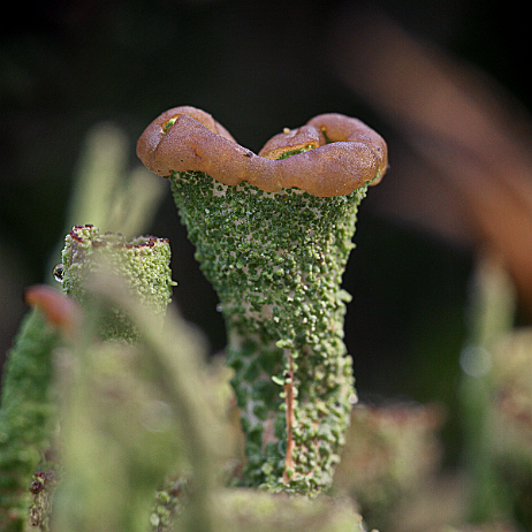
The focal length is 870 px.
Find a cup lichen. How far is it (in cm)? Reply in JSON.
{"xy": [275, 273], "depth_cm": 2.8}
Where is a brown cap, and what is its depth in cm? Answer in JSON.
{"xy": [234, 164], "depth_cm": 2.6}
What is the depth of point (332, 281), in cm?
3.0
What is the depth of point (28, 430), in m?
0.027
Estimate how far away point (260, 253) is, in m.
0.028
